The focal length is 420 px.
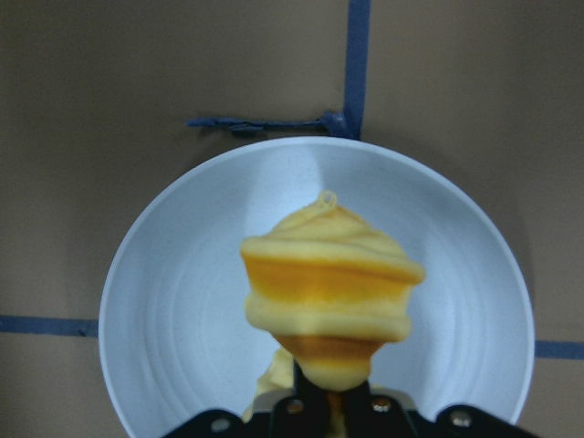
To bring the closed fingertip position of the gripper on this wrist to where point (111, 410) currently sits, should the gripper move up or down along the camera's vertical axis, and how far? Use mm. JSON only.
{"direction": "down", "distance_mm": 50}

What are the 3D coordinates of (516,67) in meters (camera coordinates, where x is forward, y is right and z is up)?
(0.193, 0.101, 0.069)

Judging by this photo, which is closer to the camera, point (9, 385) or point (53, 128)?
point (53, 128)

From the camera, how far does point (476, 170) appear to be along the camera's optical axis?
203 millimetres

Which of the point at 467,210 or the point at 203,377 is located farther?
the point at 203,377

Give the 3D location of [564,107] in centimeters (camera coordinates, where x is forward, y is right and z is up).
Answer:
(19.5, 12.5, 5.2)

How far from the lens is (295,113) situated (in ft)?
0.662

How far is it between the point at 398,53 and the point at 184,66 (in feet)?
0.327

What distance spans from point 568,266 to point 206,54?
204 millimetres

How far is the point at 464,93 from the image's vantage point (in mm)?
196

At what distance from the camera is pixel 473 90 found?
0.196 m

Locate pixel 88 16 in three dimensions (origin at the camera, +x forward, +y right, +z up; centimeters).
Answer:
(19.9, -9.7, 9.5)

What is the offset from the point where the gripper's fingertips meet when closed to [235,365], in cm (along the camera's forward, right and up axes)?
(6.5, -4.3, -2.0)

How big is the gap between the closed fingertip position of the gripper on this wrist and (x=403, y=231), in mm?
82

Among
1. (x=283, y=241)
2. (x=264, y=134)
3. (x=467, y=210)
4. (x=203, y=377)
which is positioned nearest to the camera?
(x=283, y=241)

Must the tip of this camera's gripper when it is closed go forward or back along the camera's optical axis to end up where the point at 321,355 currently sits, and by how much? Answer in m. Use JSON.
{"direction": "back", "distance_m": 0.040}

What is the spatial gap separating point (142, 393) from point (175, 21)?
18.1 cm

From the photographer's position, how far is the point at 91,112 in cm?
20.7

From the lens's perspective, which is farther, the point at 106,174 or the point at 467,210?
the point at 106,174

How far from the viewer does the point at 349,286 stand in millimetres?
121

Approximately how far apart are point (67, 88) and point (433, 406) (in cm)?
24.4

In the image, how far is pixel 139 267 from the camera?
0.655 ft

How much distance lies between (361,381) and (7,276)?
200 mm

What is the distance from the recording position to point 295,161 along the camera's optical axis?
190 millimetres

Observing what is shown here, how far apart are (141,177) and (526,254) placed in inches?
7.66

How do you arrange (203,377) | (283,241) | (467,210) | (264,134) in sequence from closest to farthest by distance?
(283,241)
(467,210)
(264,134)
(203,377)

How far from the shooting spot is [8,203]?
0.715 ft
